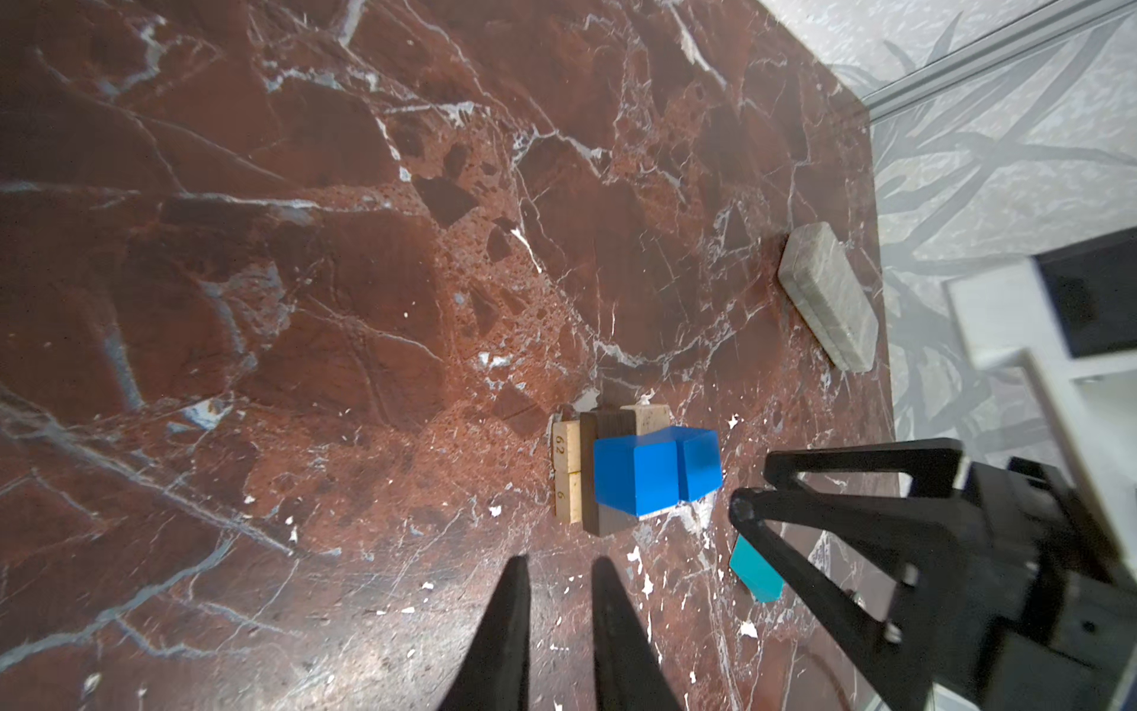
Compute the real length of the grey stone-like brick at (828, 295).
about 172 millimeters
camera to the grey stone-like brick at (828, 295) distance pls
about 384 millimeters
